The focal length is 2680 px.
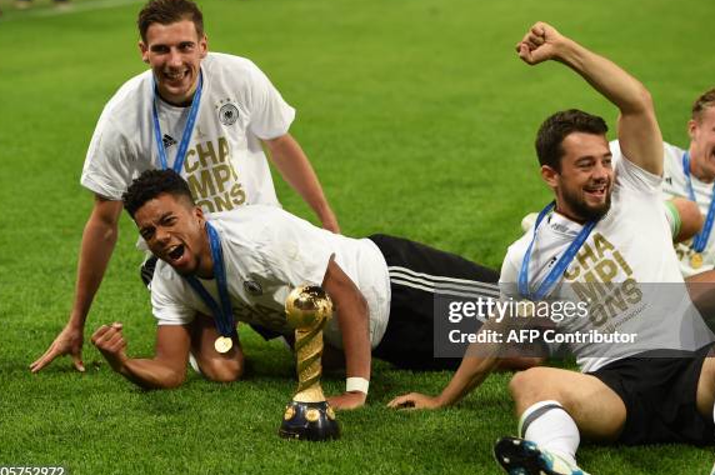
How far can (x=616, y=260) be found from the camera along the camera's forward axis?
9045mm

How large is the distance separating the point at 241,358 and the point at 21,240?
16.3 ft

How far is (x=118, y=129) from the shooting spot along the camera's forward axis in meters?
10.9

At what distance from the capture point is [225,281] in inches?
396

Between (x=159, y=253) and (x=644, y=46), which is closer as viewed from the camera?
(x=159, y=253)

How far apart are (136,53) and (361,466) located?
22.5m

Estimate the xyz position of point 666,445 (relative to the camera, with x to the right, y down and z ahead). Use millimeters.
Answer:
(1015, 683, 8795)

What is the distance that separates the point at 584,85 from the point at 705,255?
45.1 feet

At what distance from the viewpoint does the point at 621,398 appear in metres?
8.70

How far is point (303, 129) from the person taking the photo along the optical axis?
2222 cm

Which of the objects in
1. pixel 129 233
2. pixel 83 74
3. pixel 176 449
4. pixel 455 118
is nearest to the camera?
pixel 176 449

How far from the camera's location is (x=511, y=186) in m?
18.0

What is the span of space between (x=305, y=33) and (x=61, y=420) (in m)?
25.1

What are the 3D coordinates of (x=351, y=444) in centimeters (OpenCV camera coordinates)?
(-2, 69, 892)

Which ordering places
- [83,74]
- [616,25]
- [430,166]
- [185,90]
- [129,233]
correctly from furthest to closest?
[616,25] > [83,74] > [430,166] > [129,233] > [185,90]

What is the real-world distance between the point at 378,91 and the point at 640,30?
26.1ft

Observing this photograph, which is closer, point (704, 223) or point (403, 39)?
point (704, 223)

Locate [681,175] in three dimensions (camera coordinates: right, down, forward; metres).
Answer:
(1.48, -0.28, 12.21)

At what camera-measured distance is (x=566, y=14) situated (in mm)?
35959

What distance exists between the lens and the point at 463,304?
11.1 metres

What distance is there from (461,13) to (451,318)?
88.6 ft

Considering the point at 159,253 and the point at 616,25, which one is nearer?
the point at 159,253

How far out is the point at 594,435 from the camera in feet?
28.5
